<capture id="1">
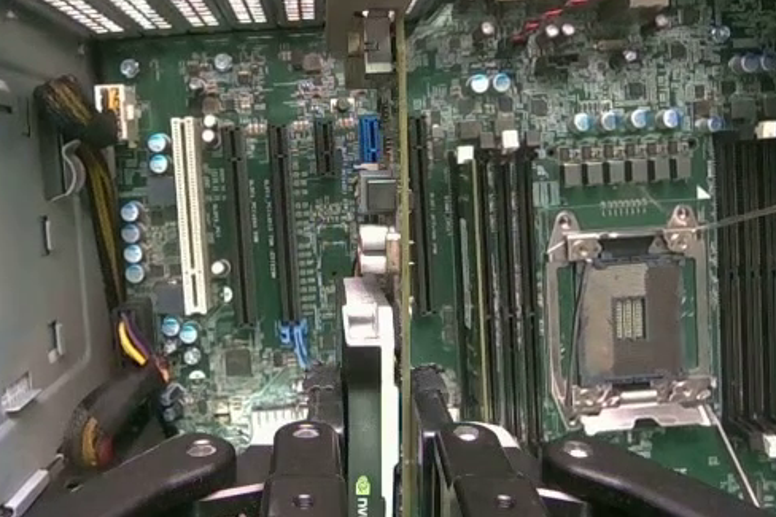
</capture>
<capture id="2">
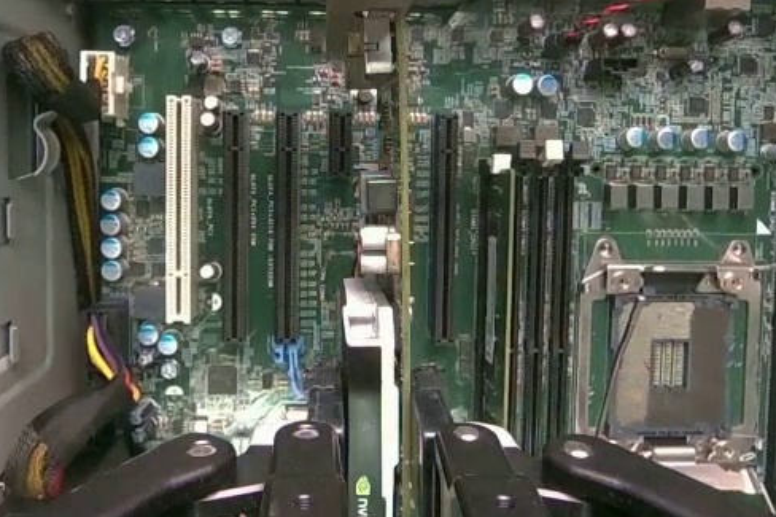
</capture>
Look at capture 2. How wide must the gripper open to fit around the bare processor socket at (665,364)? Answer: 77 mm
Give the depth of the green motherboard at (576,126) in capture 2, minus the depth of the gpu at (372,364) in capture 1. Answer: 114 mm
